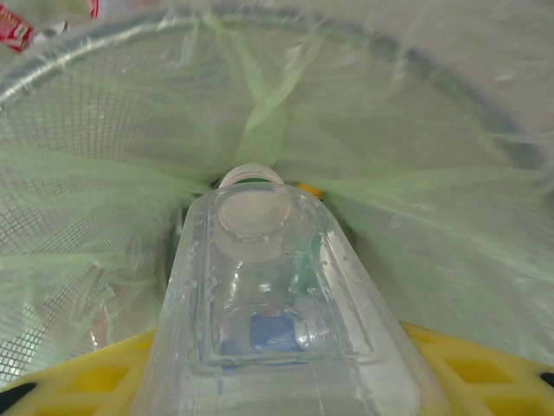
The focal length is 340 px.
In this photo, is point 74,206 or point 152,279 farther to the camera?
point 152,279

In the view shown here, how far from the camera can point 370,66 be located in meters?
0.114

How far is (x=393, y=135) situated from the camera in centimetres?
14.8

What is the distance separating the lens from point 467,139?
12.1cm

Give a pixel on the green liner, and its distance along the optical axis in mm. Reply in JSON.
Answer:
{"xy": [260, 121], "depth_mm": 180}

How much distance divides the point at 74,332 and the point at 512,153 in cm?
25.1

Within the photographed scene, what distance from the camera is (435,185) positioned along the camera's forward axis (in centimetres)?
14.8

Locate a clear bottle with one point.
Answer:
(268, 304)

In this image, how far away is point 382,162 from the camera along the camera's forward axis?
17.7cm

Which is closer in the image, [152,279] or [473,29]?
[473,29]

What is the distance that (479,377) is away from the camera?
0.223 ft

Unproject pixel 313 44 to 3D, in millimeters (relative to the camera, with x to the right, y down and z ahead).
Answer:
(11, -54, 111)

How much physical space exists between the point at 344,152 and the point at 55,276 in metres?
0.182

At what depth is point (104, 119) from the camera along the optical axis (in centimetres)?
14.0

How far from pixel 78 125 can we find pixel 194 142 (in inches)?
3.07

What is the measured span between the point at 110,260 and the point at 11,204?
0.113 m

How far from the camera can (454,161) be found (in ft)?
0.430

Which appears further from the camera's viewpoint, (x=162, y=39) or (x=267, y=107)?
(x=267, y=107)

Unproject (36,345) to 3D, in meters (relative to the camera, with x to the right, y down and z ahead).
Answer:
(-0.135, 0.076, 0.185)
